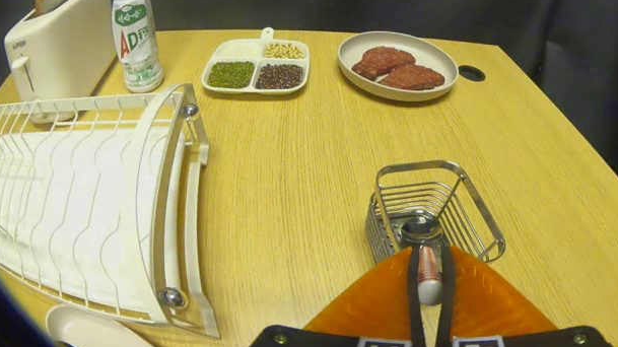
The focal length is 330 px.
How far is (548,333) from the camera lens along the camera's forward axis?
0.199 feet

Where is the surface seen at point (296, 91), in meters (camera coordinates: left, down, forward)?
(0.022, -0.132, 0.472)

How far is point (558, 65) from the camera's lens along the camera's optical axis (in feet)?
2.311

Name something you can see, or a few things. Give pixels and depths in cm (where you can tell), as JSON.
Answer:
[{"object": "slim silver spoon", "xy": [427, 261]}, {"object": "wooden counter", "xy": [304, 168], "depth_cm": 37.2}, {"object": "wire basket", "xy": [437, 205]}]

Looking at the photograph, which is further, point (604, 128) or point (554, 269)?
point (604, 128)

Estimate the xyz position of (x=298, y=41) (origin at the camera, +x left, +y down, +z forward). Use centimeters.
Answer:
(3.2, -27.0, 56.8)

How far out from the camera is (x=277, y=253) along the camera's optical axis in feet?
0.990

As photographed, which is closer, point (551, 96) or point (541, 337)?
point (541, 337)

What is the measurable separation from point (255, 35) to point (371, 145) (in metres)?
0.354

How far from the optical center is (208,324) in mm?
247

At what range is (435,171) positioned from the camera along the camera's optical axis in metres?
0.363

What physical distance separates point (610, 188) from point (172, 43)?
785 millimetres

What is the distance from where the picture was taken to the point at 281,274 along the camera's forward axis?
28.6cm

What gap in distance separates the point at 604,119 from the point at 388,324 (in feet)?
3.191

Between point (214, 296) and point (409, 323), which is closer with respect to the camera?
point (409, 323)

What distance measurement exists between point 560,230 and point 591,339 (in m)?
0.324

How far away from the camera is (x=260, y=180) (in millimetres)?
361

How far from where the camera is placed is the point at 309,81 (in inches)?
19.23
